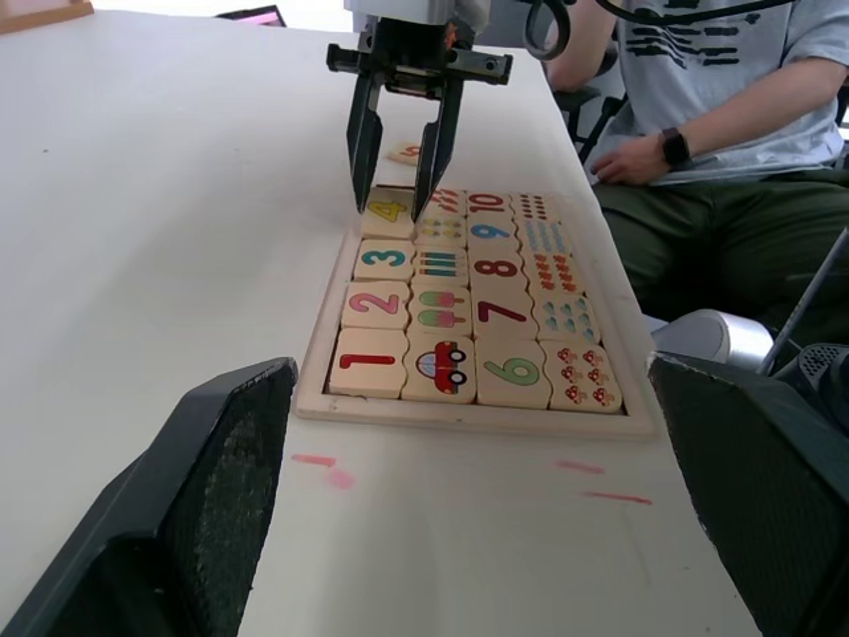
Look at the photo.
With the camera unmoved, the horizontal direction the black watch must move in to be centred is left.
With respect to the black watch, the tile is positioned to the left in the frame.
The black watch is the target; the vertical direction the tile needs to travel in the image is up.
